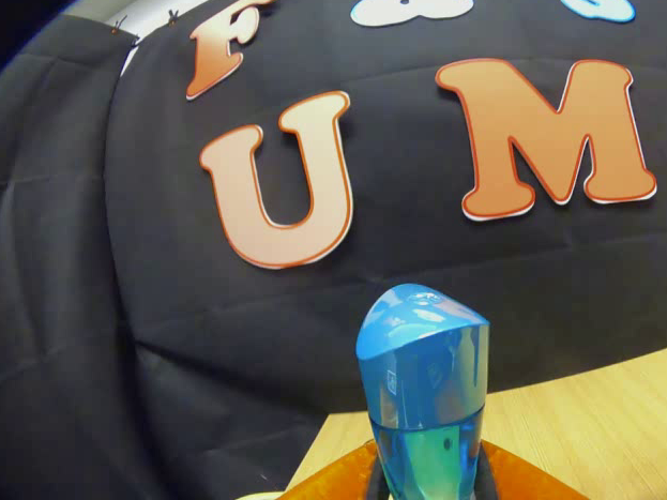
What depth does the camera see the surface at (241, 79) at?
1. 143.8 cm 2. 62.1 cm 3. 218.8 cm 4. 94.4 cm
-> 2.
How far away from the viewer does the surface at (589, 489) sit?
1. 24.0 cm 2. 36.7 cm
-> 1.
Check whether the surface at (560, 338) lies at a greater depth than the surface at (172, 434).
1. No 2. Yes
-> 1.
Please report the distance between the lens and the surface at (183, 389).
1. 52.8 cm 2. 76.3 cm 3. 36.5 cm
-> 2.
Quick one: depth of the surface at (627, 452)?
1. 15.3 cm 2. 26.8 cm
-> 2.
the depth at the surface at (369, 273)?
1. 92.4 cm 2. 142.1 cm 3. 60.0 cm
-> 3.
